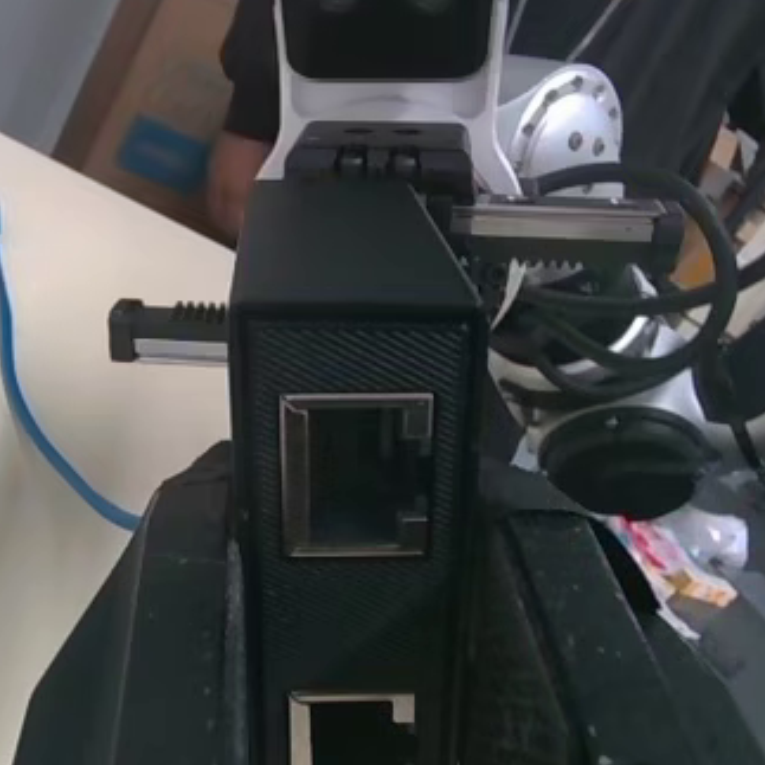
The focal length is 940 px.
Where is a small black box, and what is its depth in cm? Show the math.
Pixel: (354, 354)
Endpoints: (238, 521), (472, 521)
Size in the image = 472 - 238 = 234 px
Actual size: about 2.0 cm
Depth = focal length * actual size / size in the image = 940 * 2.0 / 234 = 8.0 cm
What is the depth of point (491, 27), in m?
0.165
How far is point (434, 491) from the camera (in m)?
0.078
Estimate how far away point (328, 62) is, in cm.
17.4
